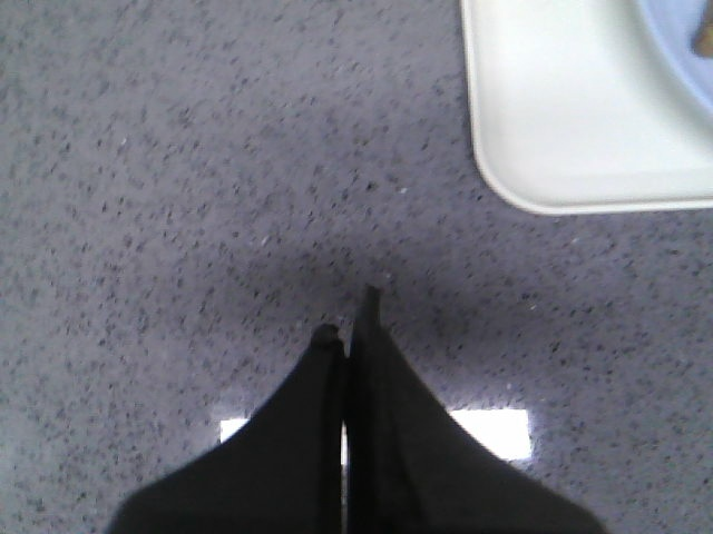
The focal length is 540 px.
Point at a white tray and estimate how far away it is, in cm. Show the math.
Pixel: (585, 125)
Edge pixels: (470, 109), (691, 99)
Span in pixels = √((691 - 470)² + (109 - 99)²) = 221 px
Physical span ≈ 10.2 cm
Depth = focal length · physical span / span in pixels = 540 · 10.2 / 221 = 24.9 cm
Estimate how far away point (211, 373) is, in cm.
25.4
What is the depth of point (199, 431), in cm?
25.0
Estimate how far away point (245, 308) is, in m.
0.257
